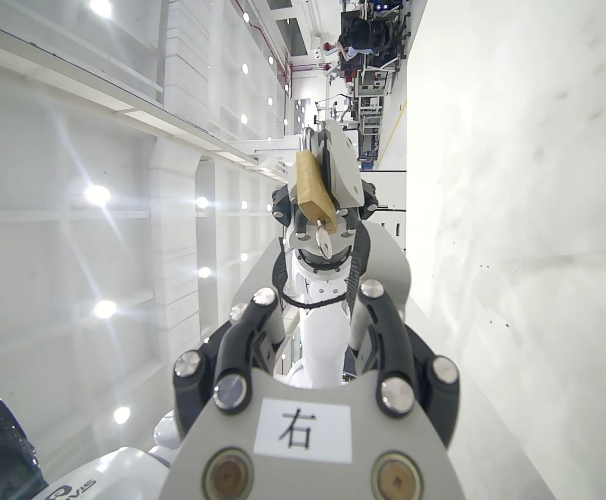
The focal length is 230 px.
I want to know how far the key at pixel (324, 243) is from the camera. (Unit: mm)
The camera is 135 mm from the key at pixel (324, 243).
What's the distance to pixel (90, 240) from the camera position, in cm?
Around 270.7 cm.
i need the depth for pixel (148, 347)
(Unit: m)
That's 3.301 m.
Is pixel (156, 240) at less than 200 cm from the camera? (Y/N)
N
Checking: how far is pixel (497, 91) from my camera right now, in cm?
Close to 20.4 cm.
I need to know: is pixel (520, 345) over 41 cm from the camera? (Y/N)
N
